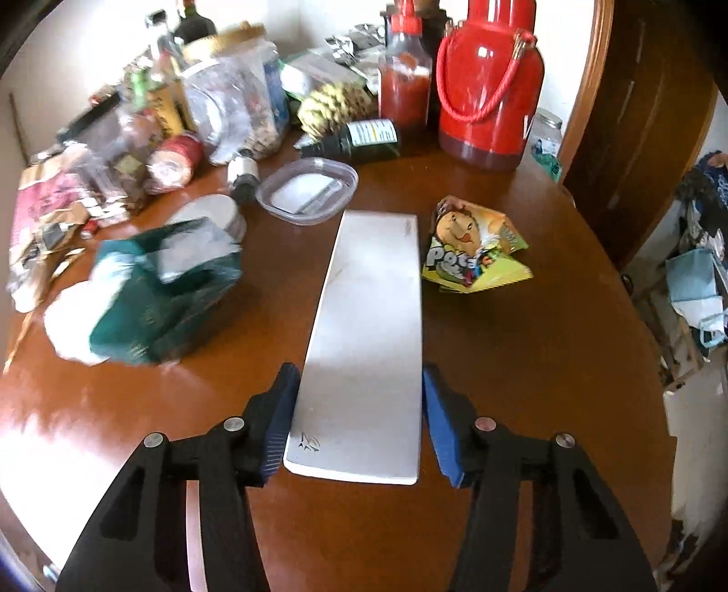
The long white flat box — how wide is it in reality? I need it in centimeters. 4.8
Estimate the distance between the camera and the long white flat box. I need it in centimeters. 11.6
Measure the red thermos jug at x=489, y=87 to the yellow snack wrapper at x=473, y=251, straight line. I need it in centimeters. 16.7
